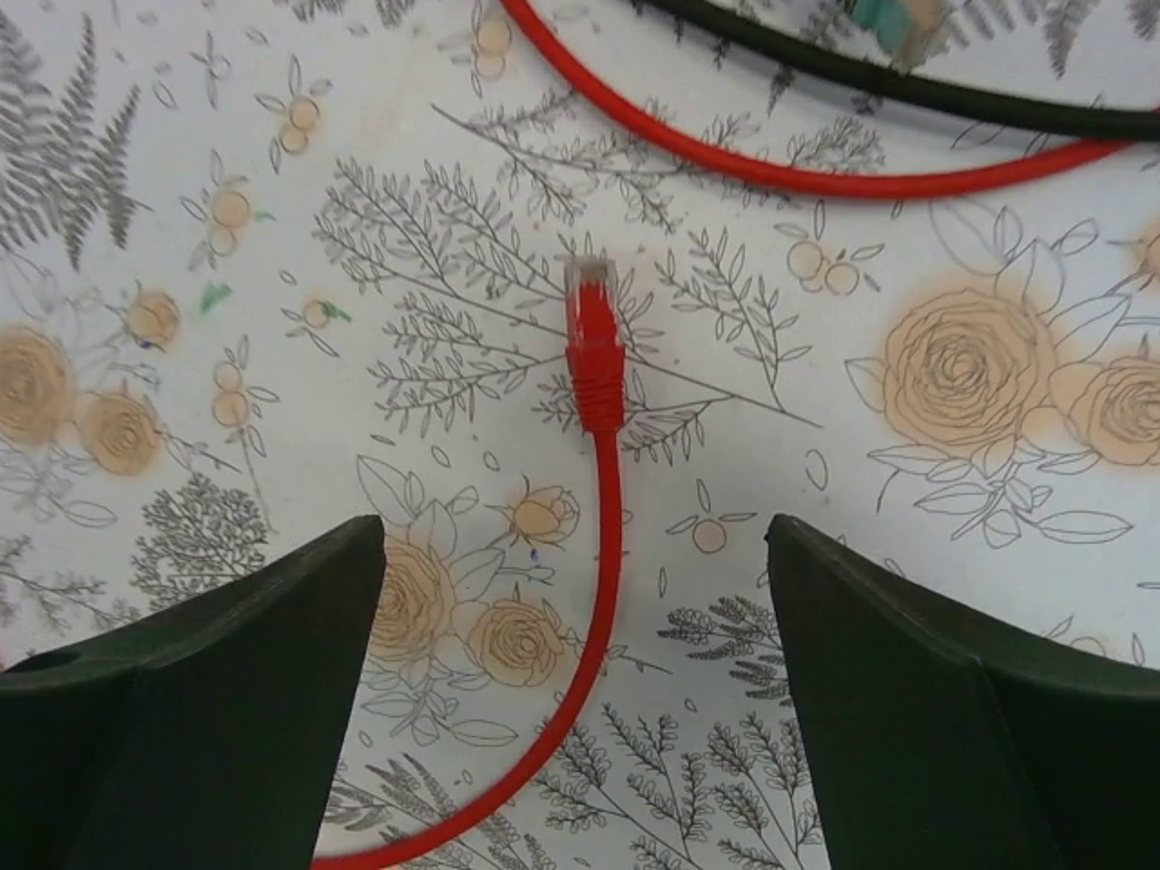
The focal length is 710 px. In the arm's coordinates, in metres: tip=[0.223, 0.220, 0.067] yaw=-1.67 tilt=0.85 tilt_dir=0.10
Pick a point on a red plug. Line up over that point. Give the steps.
Red plug: pixel (593, 330)
Going straight down, the gripper lands at: (614, 505)
Error right in the image ≈ -0.005 m
Error up in the image ≈ 0.047 m
Image right, in the arm's axes = (cos(yaw), sin(yaw)) = (cos(-1.67), sin(-1.67)) = (-0.099, -0.995)
Image up, in the arm's axes = (-sin(yaw), cos(yaw)) = (0.995, -0.099)
Move = error right × image right + error up × image up = -0.005 × (-0.099, -0.995) + 0.047 × (0.995, -0.099) = (0.047, 0.000) m
New position = tip + move = (0.223, 0.220) + (0.047, 0.000) = (0.270, 0.220) m
Distance to move = √(0.047² + 0.000²) = 0.047 m
Already lined up (within 0.02 m)? 0.047 ≥ 0.02, so no
